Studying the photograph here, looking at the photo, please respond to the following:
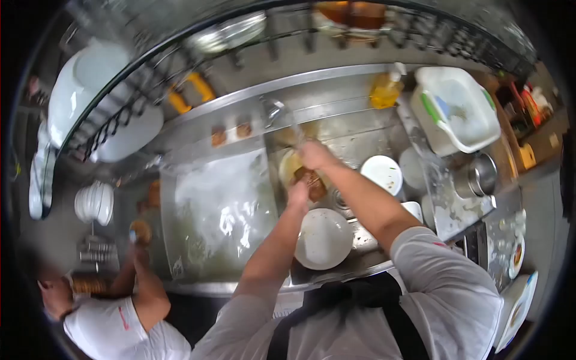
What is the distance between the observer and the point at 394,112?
636 mm

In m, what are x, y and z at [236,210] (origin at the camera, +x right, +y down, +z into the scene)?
(-0.236, 0.146, 0.741)

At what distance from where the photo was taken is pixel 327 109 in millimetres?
659

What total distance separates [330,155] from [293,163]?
1.161 feet

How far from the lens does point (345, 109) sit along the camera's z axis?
0.673 m

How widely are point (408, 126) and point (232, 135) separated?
2.242 ft

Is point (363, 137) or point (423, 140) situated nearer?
point (423, 140)

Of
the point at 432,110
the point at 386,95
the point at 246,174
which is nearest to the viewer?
the point at 432,110

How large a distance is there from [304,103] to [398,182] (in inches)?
19.98

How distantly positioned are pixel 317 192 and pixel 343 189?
0.525ft

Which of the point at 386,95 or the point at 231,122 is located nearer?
the point at 386,95

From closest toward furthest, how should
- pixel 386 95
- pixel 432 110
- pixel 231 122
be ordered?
pixel 432 110
pixel 386 95
pixel 231 122

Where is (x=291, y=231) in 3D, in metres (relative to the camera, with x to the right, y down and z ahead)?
(-0.001, 0.140, 0.445)

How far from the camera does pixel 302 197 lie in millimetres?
501

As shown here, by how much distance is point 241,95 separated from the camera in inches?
21.33

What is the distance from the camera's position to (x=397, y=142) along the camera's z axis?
0.738 meters

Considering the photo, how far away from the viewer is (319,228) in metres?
0.664

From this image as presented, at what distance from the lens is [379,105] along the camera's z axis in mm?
610

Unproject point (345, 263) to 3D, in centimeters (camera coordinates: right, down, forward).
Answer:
(18.4, 30.7, 57.3)

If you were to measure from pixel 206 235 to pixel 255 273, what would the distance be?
492mm

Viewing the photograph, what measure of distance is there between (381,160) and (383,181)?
0.092 meters

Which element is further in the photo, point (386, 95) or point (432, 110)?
point (386, 95)

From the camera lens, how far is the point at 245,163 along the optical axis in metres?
0.762
